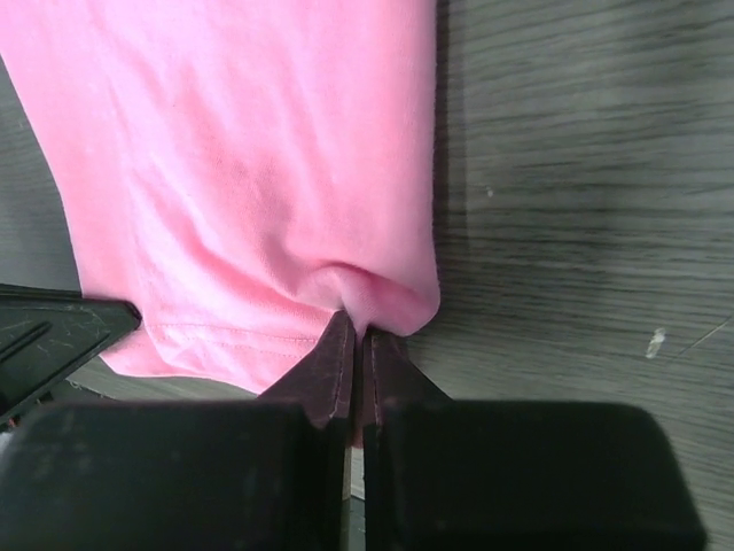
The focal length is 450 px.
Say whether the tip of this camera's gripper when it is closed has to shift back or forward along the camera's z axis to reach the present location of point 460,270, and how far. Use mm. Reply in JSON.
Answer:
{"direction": "back", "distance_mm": 27}

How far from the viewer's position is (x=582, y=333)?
112 millimetres

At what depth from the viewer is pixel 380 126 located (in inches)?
4.37

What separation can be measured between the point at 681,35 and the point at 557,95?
0.073 feet

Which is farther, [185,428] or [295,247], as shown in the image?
[295,247]

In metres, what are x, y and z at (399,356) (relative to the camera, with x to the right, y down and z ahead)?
(0.007, 0.019, 0.105)

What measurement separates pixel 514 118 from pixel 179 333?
0.154 m

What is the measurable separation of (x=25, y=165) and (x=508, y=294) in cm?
24.4

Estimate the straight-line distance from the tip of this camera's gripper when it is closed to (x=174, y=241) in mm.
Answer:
80

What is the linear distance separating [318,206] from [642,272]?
84mm

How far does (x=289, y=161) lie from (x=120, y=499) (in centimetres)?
11.2

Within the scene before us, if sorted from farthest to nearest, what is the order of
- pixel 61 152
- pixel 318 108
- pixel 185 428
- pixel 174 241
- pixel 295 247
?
pixel 61 152, pixel 174 241, pixel 295 247, pixel 318 108, pixel 185 428

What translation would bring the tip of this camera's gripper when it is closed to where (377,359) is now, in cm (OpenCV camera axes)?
(0.5, 0.1, -4.7)

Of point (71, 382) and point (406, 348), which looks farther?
point (71, 382)

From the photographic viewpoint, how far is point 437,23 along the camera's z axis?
0.101m

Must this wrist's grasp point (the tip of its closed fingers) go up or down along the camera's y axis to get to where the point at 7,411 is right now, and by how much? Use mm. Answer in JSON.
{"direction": "down", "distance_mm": 42}

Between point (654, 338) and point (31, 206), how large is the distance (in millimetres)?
288

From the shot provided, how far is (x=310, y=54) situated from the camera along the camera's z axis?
4.48 inches

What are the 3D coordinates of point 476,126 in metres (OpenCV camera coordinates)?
(0.025, -0.035, 0.105)

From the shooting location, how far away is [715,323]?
0.314ft

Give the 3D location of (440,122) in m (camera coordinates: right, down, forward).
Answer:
(0.018, -0.037, 0.109)

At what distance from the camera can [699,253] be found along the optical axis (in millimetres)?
92

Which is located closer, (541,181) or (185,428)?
(185,428)

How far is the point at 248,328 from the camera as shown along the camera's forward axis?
166mm

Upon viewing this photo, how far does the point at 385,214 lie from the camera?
11.8 centimetres

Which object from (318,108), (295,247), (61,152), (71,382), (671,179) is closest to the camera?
(671,179)

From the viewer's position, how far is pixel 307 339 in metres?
0.152
